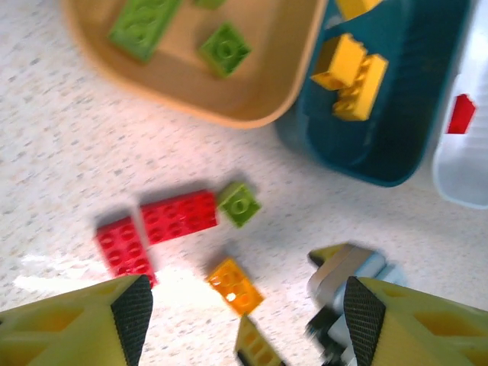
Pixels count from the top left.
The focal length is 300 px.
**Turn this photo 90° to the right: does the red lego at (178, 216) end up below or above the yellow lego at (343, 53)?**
above

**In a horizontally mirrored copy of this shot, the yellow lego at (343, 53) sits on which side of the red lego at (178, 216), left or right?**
left

